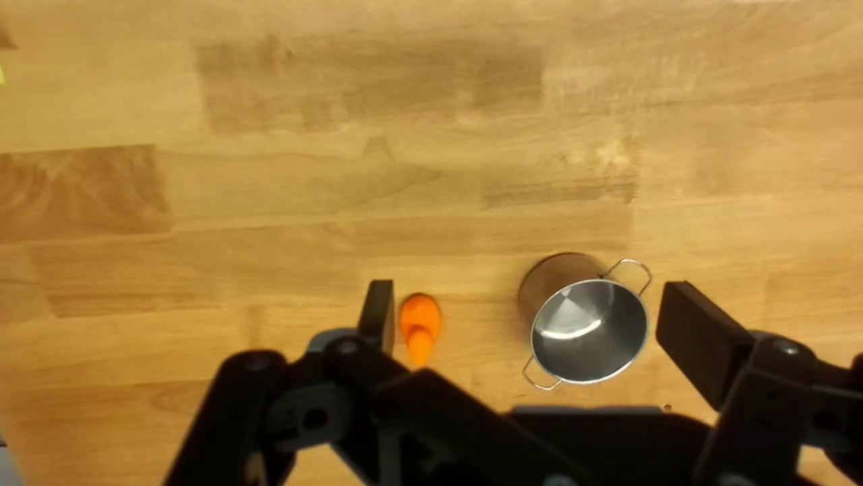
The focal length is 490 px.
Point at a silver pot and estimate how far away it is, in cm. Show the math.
Pixel: (582, 311)
Endpoints: (583, 254), (590, 383)
Size in pixels = sqrt((590 - 583)**2 + (383 - 254)**2) = 129 px
Physical size ~ 10.8 cm
Depth = focal length * physical size / size in pixels = 490 * 10.8 / 129 = 41.0 cm
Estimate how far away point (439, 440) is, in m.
0.081
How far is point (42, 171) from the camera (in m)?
0.410
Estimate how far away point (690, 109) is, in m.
0.397
